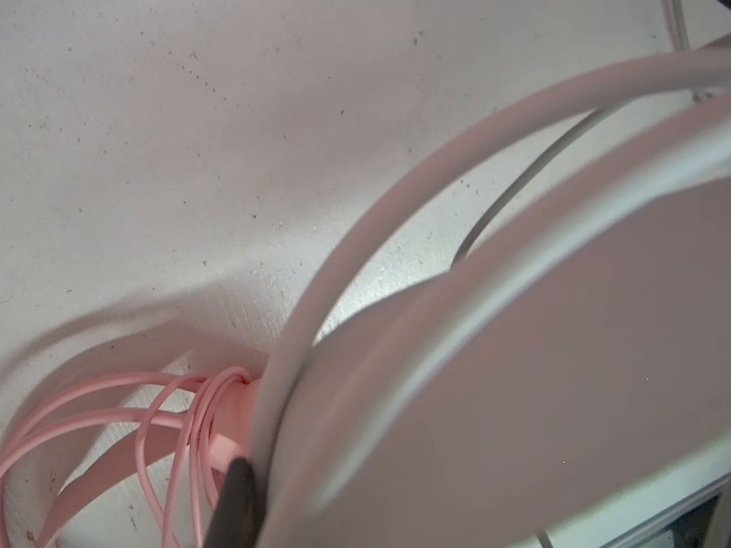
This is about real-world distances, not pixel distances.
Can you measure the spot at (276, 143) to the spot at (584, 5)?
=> 197 mm.
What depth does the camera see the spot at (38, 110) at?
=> 182 mm.
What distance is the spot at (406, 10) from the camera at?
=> 246 mm.
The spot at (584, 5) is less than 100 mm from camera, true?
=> No.
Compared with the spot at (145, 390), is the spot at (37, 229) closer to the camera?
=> Yes.
